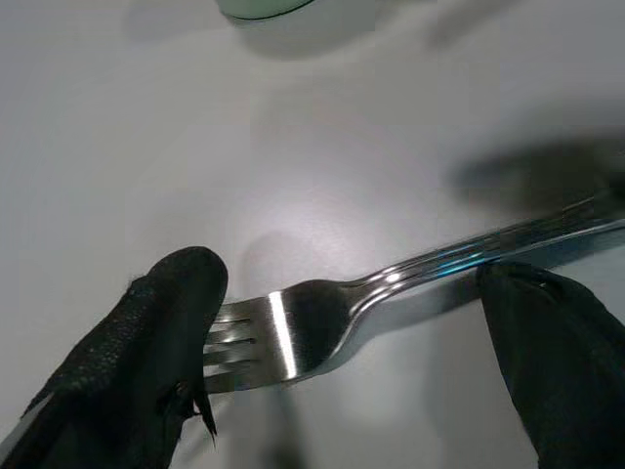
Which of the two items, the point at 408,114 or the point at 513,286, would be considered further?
the point at 408,114

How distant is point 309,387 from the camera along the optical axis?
0.10 metres

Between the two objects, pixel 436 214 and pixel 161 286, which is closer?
pixel 161 286

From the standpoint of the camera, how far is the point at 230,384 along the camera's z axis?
10.6 cm

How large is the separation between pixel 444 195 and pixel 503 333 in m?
0.05

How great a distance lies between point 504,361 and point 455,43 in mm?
117

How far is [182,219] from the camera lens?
0.14 meters

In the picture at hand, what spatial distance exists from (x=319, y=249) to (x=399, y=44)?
0.09m

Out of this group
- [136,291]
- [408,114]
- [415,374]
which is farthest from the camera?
[408,114]

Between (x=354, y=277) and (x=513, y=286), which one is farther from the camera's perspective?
(x=354, y=277)

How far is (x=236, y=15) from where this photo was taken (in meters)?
0.19

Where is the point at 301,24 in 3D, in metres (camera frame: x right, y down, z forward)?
(-0.008, -0.098, 0.180)

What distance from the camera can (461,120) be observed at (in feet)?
0.43

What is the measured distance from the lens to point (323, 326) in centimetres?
10.5

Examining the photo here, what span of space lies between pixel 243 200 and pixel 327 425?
7.9 centimetres

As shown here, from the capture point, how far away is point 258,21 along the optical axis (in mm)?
191

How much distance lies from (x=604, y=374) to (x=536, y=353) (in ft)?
0.05

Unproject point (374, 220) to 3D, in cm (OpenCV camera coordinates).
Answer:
(1.7, -0.5, 12.4)

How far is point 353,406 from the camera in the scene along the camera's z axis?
102mm

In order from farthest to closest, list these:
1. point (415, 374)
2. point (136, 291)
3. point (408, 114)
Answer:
point (408, 114), point (415, 374), point (136, 291)

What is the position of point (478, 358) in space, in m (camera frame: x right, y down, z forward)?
(0.040, 0.030, 0.098)

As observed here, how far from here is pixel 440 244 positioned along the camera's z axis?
0.11m

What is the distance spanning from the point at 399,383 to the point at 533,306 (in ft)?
0.13
